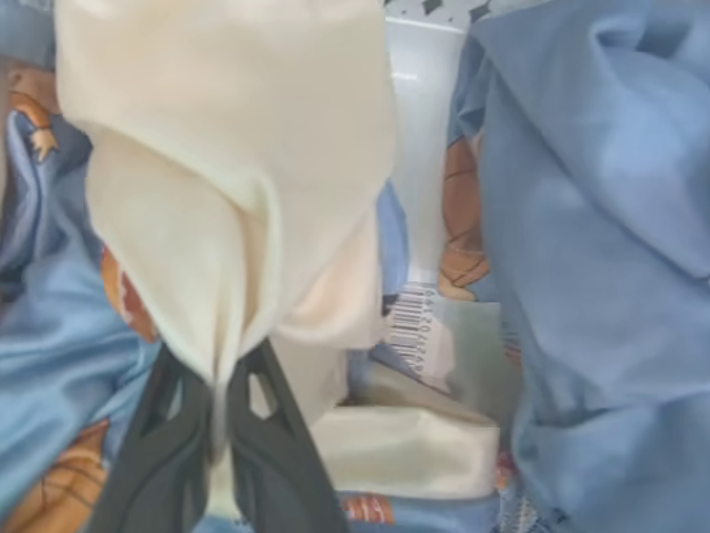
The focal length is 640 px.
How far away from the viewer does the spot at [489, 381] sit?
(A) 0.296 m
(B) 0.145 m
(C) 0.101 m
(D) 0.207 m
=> D
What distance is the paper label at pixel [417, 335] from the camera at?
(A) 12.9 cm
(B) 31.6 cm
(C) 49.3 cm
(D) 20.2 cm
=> D
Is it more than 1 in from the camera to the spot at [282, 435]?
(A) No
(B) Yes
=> B
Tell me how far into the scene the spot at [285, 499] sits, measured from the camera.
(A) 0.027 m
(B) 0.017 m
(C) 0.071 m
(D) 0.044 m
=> C
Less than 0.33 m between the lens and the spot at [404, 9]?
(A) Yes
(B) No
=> A
